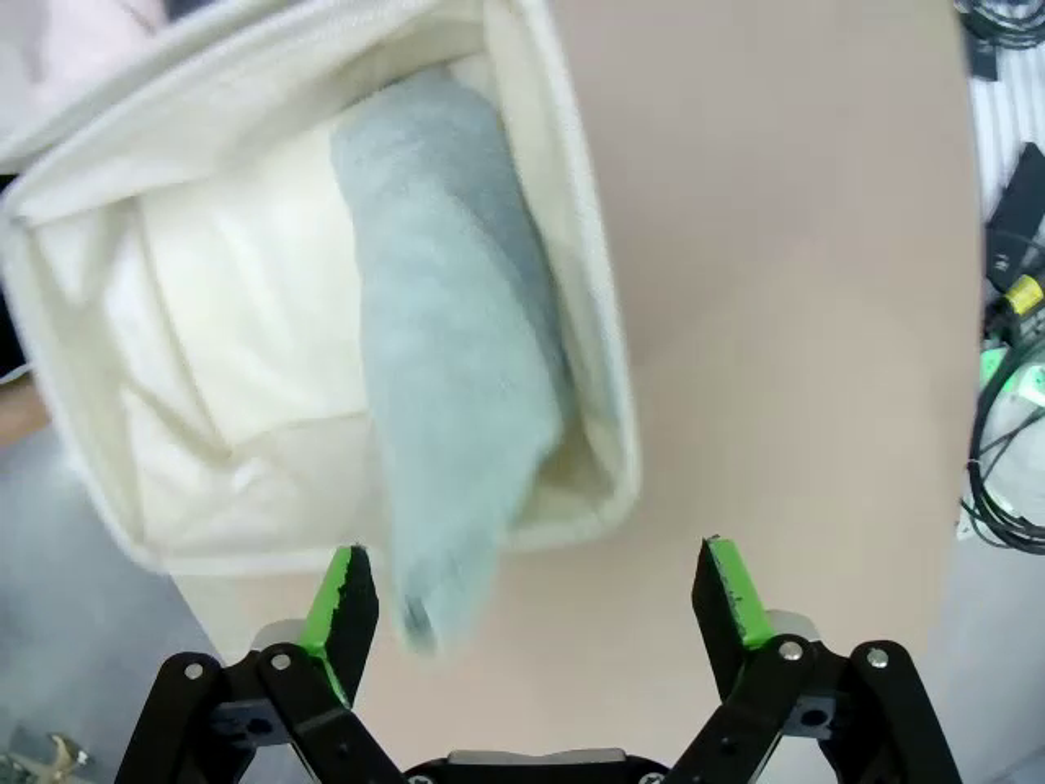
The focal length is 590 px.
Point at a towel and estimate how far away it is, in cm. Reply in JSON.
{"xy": [469, 399], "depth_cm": 18.9}
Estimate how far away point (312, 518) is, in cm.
28.4
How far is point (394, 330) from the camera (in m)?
0.203
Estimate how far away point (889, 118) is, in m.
0.275
